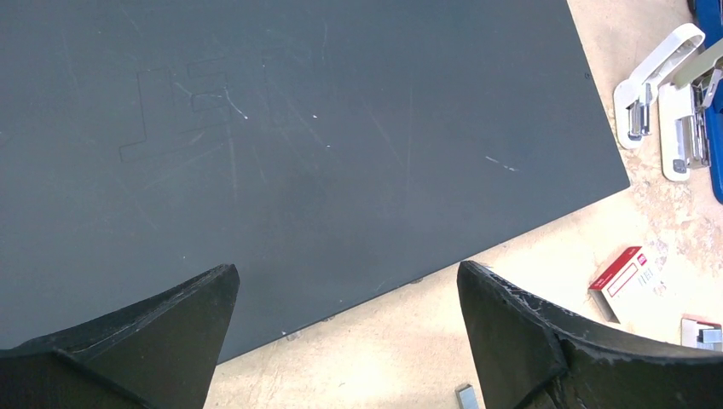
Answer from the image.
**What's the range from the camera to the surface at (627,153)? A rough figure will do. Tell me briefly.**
Roughly 37cm from the viewpoint.

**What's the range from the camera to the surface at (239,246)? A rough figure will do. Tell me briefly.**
Roughly 21cm from the viewpoint.

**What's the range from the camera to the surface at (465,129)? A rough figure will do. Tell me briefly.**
Roughly 26cm from the viewpoint.

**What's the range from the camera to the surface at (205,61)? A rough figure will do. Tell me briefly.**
Roughly 21cm from the viewpoint.

